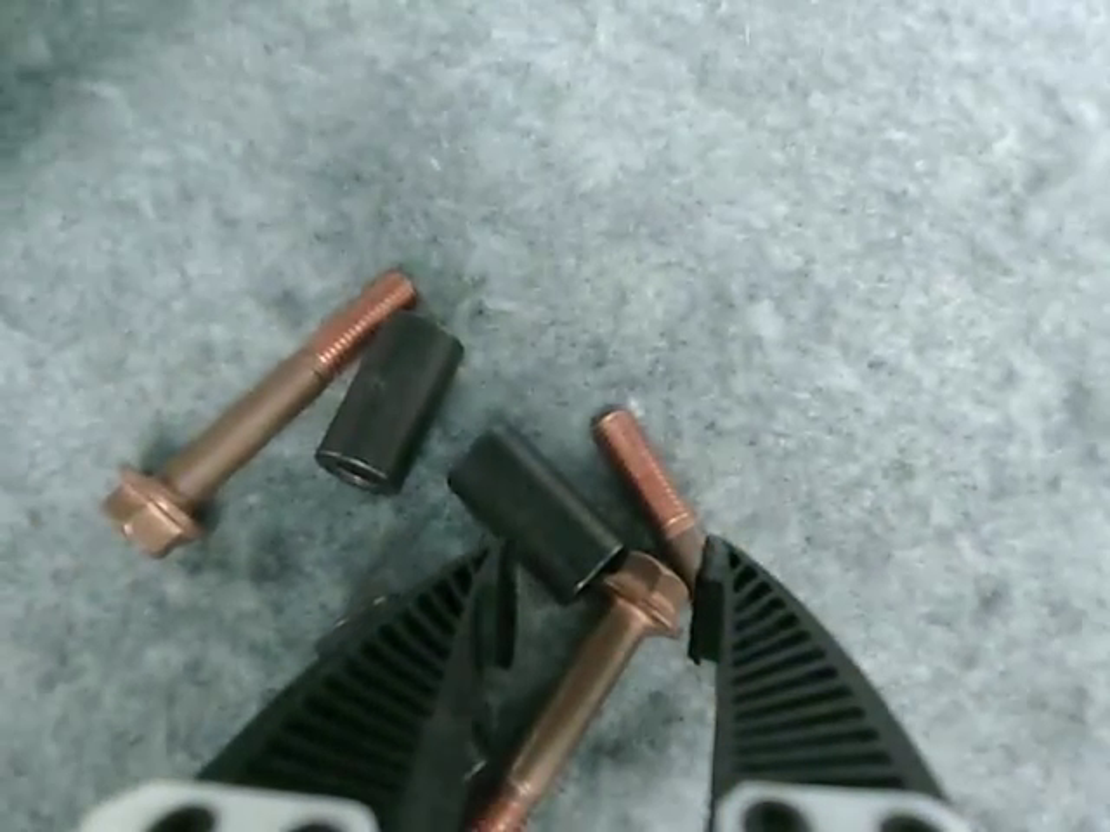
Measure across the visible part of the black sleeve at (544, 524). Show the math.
Real span ≈ 3.3 cm
Edges: (472, 446), (593, 577)
Span in the image = √((593 − 472)² + (577 − 446)²) = 178 px
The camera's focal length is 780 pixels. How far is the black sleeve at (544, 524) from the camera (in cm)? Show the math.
Distance from the camera = focal length × real span / span in the image = 780 × 3.3 / 178 = 14.5 cm
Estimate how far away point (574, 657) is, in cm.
14.3
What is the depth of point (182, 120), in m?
0.184
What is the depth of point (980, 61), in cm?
21.8
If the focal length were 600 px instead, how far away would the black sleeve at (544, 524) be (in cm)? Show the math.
Distance from the camera = focal length × real span / span in the image = 600 × 3.3 / 178 = 11.1 cm
